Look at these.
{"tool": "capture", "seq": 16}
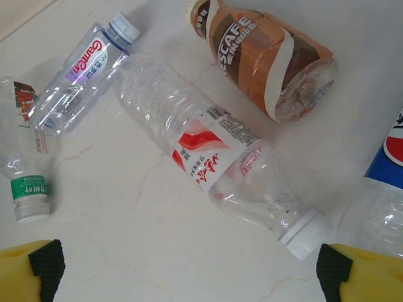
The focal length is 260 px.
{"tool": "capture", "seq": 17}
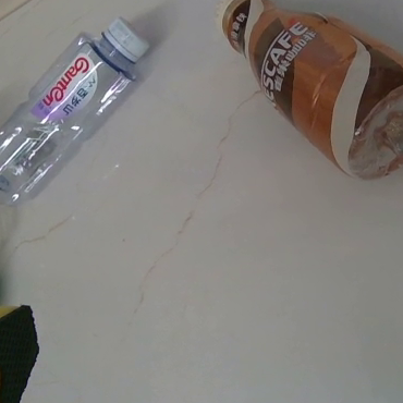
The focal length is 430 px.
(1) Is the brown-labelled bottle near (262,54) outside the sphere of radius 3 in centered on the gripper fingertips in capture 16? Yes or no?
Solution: yes
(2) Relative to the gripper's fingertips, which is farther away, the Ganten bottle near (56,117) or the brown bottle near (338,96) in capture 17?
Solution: the Ganten bottle
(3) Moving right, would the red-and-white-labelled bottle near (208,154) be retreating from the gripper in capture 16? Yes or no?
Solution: yes
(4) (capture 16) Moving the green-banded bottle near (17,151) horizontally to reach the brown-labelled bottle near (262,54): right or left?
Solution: right
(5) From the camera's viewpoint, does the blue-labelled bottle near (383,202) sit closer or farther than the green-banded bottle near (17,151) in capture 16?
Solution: closer
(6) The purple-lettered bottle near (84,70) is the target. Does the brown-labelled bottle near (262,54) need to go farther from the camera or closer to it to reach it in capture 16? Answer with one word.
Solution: farther
